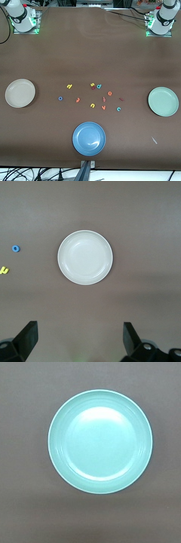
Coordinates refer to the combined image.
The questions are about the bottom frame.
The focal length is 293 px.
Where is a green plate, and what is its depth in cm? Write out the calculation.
Position in the image: (100, 441)
Opposite edges: (47, 442), (152, 442)
Size in the image = 152 - 47 = 105 px
True size ≈ 19.9 cm
Depth = focal length · true size / size in the image = 293 · 19.9 / 105 = 55.5 cm
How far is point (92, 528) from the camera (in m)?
0.599
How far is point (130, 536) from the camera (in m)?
0.603
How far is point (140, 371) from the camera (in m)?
0.561
